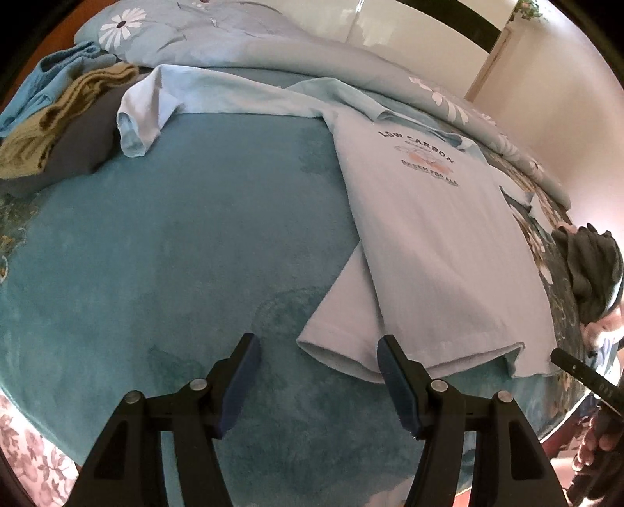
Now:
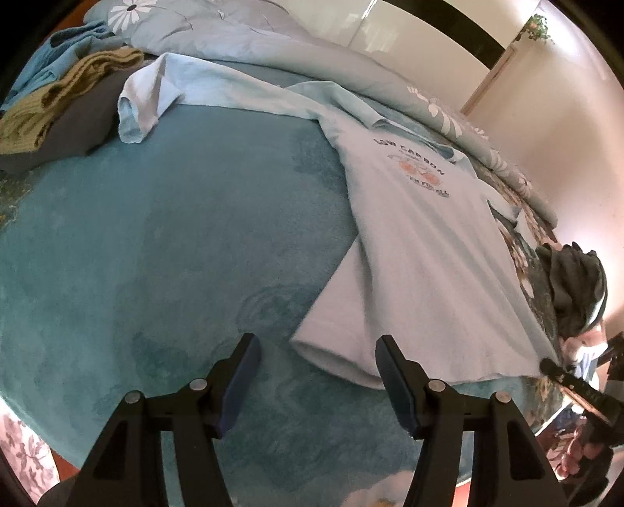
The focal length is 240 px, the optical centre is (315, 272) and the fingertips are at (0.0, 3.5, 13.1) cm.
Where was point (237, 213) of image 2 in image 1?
[246, 220]
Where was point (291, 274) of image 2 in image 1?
[304, 278]
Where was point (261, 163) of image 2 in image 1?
[269, 166]
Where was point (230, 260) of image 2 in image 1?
[241, 268]
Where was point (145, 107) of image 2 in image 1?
[144, 120]
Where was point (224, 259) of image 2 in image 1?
[235, 267]
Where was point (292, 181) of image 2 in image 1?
[300, 182]
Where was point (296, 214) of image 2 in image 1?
[306, 216]
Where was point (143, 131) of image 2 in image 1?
[145, 144]
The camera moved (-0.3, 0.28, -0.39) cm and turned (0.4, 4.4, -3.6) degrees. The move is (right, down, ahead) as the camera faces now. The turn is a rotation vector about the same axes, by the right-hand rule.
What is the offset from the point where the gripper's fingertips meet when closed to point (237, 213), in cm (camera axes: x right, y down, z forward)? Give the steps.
Match in image 1: (246, 220)
Lens distortion: small
Without the rotation = (246, 220) rotated by (-0.4, -4.4, 3.6) degrees = (229, 216)
Parallax in x = 229 - 237 = -8 px, too small to triangulate
Depth by eye ~ 16.2 cm
Right of the camera ~ -5.6 cm
Down from the camera ~ -4.2 cm
Offset = (right, down, depth) - fingertips = (-5.6, -4.2, 16.2) - (0.0, 3.5, 13.1) = (-5.6, -7.7, 3.1) cm
Between the fingers? no
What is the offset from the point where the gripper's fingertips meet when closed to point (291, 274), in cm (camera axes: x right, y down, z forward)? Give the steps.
Match in image 1: (304, 278)
Lens distortion: small
Without the rotation = (304, 278) rotated by (-0.4, -4.4, 3.6) degrees = (285, 278)
Parallax in x = 285 - 291 = -6 px, too small to triangulate
Depth by eye ~ 15.2 cm
Right of the camera = (x - centre x) * depth / focal length = (291 - 315) * 15.2 / 240 = -1.5 cm
Down from the camera = (y - centre y) * depth / focal length = (274 - 272) * 15.2 / 240 = 0.1 cm
Offset = (right, down, depth) - fingertips = (-1.5, 0.1, 15.2) - (0.0, 3.5, 13.1) = (-1.5, -3.4, 2.1) cm
Between the fingers? no
